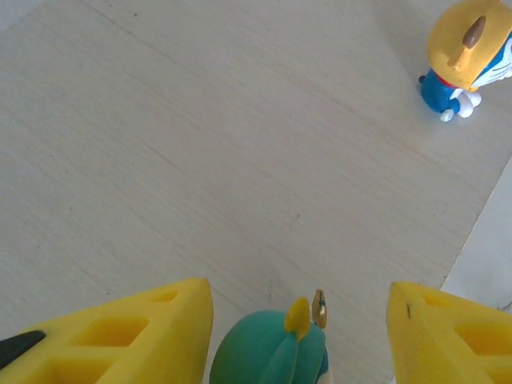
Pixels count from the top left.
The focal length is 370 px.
Input: How far would the fingers have to move in a straight line to touch the small teal plastic figurine near (271, 367)? Answer in a sentence.
Output: It measures 1.0 in.
